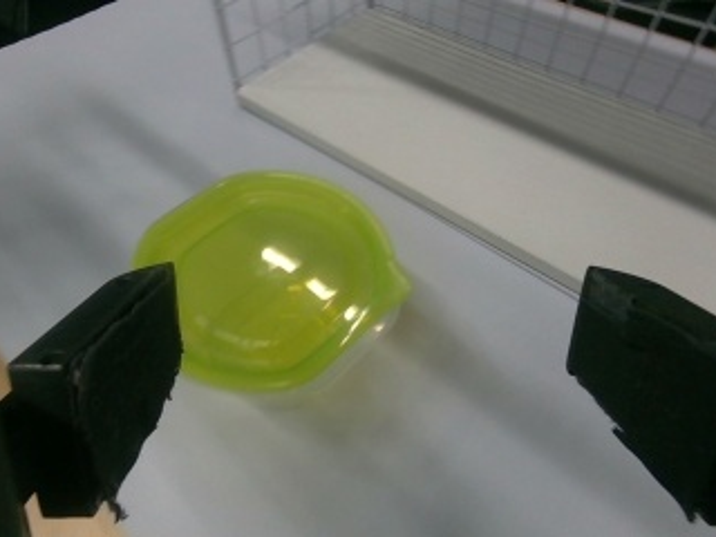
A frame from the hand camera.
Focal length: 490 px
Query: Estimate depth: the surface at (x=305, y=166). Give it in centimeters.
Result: 32 cm
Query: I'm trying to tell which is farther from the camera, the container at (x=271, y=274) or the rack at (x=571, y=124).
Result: the rack
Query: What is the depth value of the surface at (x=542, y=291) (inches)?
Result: 10 in
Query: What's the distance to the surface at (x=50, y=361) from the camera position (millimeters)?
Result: 55 mm
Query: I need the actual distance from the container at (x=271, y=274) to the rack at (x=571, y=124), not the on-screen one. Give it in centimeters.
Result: 23 cm
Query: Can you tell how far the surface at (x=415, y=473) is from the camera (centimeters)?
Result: 21 cm
